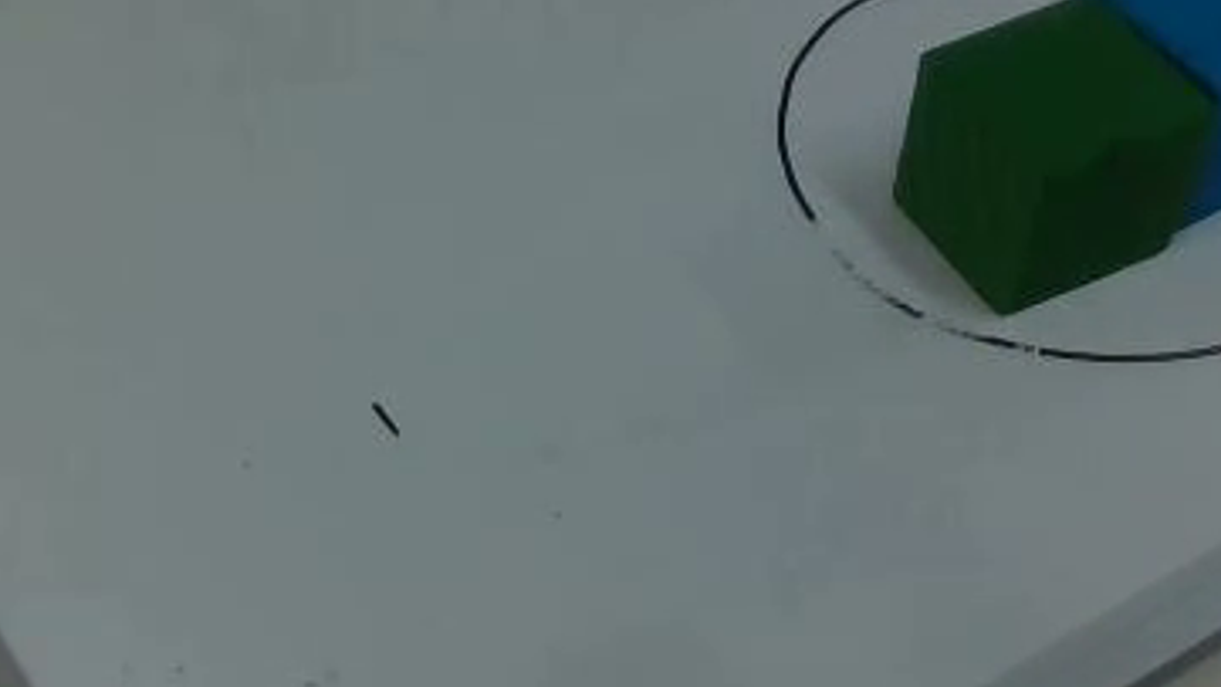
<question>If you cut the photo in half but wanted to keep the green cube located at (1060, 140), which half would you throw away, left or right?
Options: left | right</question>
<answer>left</answer>
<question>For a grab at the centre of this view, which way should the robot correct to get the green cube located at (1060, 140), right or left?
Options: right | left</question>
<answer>right</answer>
